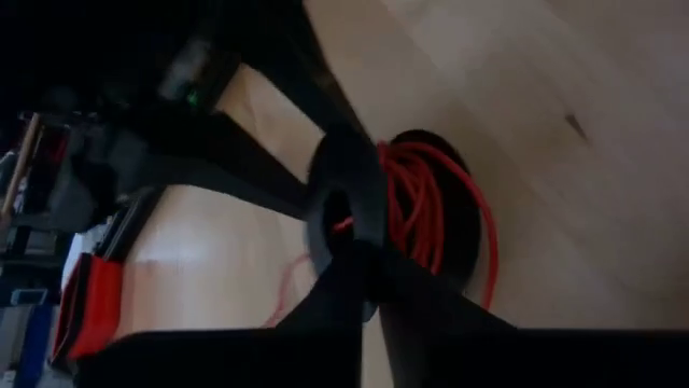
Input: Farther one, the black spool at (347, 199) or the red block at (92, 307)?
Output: the red block
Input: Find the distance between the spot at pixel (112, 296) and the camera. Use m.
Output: approximately 0.463 metres
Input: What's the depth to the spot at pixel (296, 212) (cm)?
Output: approximately 14.4 centimetres
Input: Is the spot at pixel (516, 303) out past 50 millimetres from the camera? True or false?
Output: true
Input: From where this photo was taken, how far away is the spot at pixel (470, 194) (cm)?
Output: approximately 12.8 centimetres
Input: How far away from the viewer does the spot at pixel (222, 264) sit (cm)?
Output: approximately 26.6 centimetres
